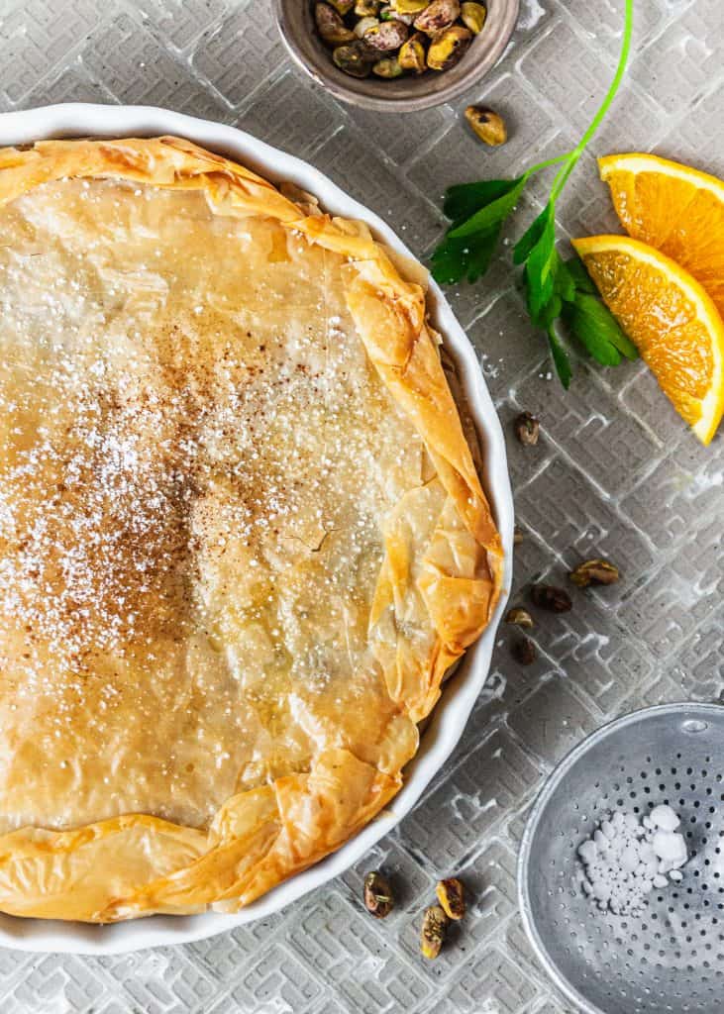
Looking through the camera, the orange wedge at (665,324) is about 536 mm away.
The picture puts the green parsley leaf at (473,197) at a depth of 535 mm.
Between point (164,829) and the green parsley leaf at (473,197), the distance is 221 mm.
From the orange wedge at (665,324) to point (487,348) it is 58 mm.
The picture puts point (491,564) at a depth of 496 mm.
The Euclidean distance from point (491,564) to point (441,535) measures 19 mm.
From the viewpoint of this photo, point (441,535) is 490 mm away.
